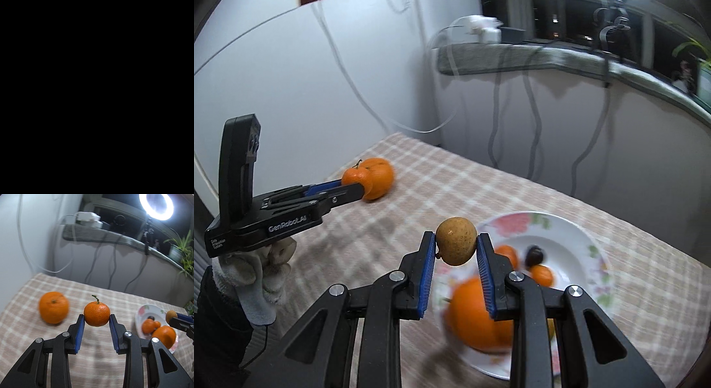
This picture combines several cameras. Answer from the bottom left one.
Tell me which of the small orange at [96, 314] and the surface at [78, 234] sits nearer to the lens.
small orange at [96, 314]
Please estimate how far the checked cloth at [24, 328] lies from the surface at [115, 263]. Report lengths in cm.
45.7
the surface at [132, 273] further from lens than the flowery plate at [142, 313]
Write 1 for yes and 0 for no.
1
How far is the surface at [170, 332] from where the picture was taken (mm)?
135
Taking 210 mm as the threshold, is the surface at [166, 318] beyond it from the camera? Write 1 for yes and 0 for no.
0
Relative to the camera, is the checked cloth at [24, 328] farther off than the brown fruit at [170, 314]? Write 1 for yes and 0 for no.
1
